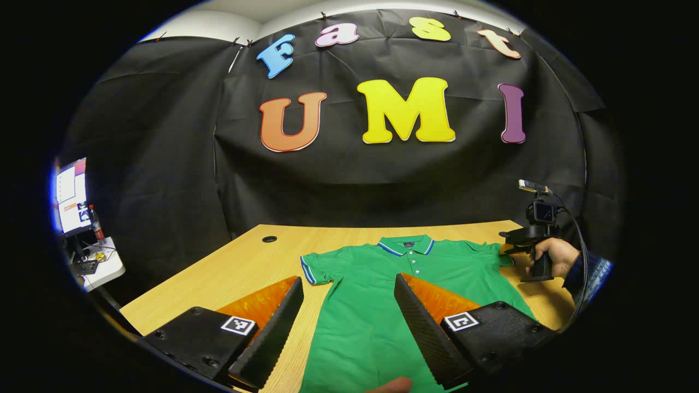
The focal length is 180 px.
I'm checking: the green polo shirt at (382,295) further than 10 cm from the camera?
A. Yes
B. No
A.
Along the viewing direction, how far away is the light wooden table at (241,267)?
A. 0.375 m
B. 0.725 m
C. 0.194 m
A.
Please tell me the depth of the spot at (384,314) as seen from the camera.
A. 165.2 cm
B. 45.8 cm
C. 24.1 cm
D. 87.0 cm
C.
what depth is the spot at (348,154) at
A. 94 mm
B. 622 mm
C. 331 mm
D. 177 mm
B.
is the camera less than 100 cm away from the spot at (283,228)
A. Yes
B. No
A.
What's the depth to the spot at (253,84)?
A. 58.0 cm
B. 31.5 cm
A.
